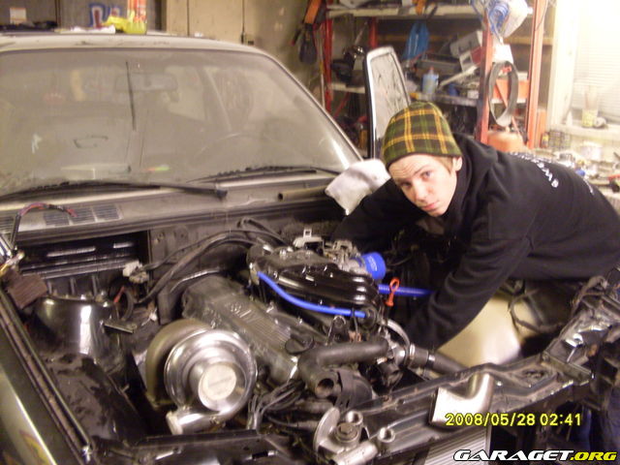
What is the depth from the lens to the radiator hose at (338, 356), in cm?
148.0
